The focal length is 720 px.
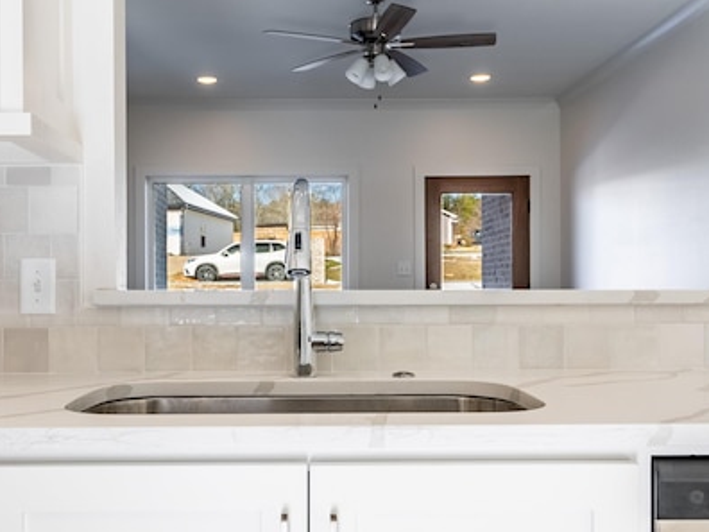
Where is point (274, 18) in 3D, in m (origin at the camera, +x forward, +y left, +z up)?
(4.41, 0.49, 1.49)

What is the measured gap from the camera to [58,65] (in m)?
1.36

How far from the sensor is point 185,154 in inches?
249

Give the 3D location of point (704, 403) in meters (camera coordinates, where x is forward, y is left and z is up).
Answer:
(1.10, -0.51, -0.20)

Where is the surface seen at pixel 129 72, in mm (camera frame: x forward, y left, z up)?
(5414, 1700, 1457)

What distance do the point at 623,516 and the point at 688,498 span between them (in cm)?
8

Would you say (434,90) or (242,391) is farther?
(434,90)

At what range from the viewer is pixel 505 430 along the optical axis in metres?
0.93

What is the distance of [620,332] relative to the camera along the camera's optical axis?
153 cm

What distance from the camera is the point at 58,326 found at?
4.69 ft

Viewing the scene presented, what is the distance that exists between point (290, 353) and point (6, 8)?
81cm

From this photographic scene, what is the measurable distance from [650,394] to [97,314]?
103cm

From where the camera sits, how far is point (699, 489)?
94 centimetres

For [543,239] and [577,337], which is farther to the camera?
[543,239]

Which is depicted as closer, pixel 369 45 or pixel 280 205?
pixel 369 45

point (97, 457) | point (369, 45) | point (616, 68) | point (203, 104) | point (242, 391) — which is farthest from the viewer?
point (203, 104)

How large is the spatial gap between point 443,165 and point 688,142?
8.26 feet

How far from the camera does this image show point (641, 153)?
16.0 ft

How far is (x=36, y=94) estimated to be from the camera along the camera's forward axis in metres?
1.22

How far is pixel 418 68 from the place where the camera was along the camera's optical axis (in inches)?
172

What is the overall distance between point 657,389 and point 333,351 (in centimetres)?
59

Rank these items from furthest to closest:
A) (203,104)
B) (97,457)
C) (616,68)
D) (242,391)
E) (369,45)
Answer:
1. (203,104)
2. (616,68)
3. (369,45)
4. (242,391)
5. (97,457)

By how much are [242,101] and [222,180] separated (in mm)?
705
